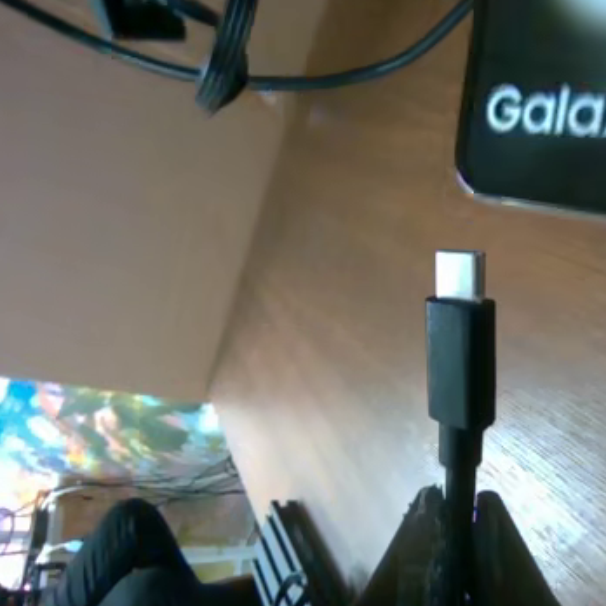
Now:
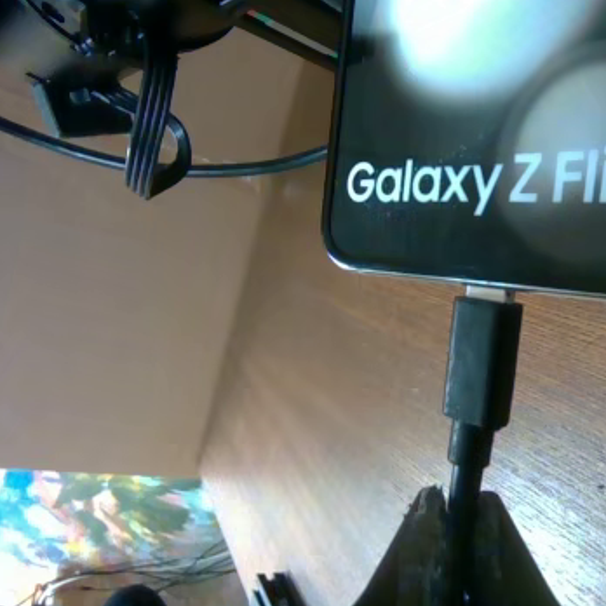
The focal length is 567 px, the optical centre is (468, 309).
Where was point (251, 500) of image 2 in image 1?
[265, 428]
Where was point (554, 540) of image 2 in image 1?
[591, 492]
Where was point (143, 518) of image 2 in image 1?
[143, 436]
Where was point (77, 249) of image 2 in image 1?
[94, 162]
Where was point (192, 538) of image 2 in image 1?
[190, 459]
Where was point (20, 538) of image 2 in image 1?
[22, 446]
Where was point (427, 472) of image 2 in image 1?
hidden
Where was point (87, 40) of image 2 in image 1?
out of view
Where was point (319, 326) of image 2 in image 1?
[344, 260]
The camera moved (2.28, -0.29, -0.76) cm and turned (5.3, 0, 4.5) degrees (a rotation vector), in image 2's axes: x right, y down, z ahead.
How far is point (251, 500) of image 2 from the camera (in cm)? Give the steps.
Same point in image 1: (265, 428)
Lens distortion: small
Corrected for the turn = (265, 428) rotated by (-5.3, 0, -4.5) degrees = (272, 500)
Parallax in x = 272 − 251 = 21 px
Pixels from centre = 272 − 468 = -196 px
Depth = (focal length × move right − pixels from centre × move ahead) / parallax = (567 × 2.28 − (-196) × (-0.76)) / 21 = (1292.76 − 148.96) / 21 = 1143.8 / 21 = 54.5 cm
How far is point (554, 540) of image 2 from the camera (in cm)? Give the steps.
Same point in image 1: (591, 492)
Lens distortion: small
Corrected for the turn = (591, 492) rotated by (-5.3, 0, -4.5) degrees = (612, 541)
Parallax in x = 612 − 554 = 58 px
Pixels from centre = 612 − 468 = 144 px
Depth = (focal length × move right − pixels from centre × move ahead) / parallax = (567 × 2.28 − 144 × (-0.76)) / 58 = (1292.76 − (-109.44)) / 58 = 1402.2 / 58 = 24.2 cm
